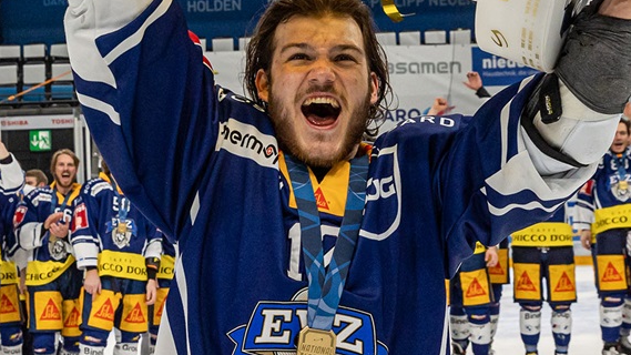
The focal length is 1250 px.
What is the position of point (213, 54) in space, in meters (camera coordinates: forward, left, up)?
(16.61, 1.36, 1.63)

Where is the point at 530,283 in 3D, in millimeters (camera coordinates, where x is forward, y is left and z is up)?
(9366, -1613, -792)

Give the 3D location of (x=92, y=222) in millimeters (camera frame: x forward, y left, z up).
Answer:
(8337, 1473, -294)

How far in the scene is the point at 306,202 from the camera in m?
1.85

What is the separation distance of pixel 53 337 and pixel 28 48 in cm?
1375

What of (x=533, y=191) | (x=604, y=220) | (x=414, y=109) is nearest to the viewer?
(x=533, y=191)

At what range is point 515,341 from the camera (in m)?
11.4

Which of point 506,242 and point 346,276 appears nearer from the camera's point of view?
point 346,276

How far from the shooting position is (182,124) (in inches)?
74.2

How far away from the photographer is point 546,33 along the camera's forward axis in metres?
1.68

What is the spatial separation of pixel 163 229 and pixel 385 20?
2203cm

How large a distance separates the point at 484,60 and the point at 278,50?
579 inches

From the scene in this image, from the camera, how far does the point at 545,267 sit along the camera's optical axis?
31.2 feet

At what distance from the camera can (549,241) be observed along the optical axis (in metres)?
9.38

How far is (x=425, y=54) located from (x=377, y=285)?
1485 centimetres

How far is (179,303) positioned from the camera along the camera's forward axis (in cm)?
188

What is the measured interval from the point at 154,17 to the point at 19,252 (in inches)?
278

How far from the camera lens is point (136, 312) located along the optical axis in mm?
8456

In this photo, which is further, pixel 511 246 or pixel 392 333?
pixel 511 246

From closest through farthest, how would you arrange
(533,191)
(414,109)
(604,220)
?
(533,191)
(604,220)
(414,109)

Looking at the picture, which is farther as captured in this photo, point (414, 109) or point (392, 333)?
point (414, 109)

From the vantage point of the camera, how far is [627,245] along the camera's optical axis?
30.5 feet

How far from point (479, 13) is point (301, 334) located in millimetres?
517
